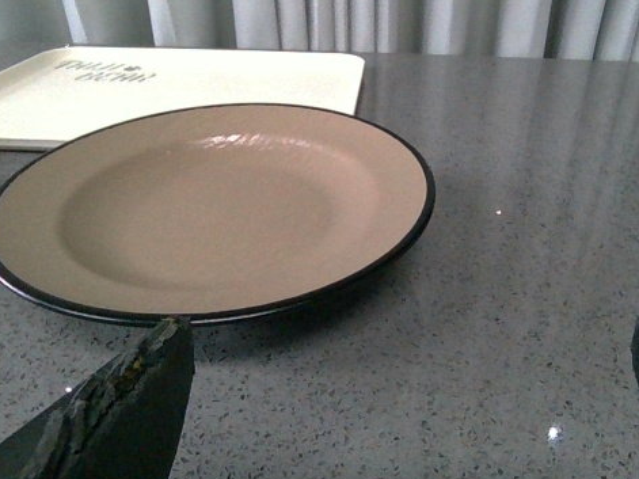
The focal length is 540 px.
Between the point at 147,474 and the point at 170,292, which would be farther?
the point at 170,292

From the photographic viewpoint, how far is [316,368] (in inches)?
9.40

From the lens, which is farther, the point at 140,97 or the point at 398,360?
the point at 140,97

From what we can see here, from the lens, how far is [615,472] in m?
0.191

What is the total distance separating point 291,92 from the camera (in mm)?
546

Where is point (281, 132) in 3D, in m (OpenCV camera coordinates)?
(-0.025, -0.072, 0.361)

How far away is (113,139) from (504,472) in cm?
28.6

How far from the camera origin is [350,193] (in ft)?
1.024

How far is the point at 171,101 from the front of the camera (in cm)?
53.7

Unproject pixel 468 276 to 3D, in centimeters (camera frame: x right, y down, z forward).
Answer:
(8.2, 2.0, 29.1)

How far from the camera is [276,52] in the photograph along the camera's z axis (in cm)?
66.2

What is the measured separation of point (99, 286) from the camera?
229 mm

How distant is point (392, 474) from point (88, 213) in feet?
0.679

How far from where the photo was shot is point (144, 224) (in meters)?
0.307

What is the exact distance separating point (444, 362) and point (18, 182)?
0.233m

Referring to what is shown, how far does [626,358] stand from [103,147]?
0.308 meters

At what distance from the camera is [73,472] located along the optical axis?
0.227ft

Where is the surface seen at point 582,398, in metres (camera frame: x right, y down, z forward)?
(0.109, 0.066, 0.219)

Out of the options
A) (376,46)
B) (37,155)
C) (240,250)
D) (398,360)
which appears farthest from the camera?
(376,46)

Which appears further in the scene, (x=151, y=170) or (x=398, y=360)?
(x=151, y=170)

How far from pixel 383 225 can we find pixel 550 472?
4.92 inches

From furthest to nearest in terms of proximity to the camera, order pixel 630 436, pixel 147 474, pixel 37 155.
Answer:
1. pixel 37 155
2. pixel 630 436
3. pixel 147 474

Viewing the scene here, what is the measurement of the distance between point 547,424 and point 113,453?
0.183 m
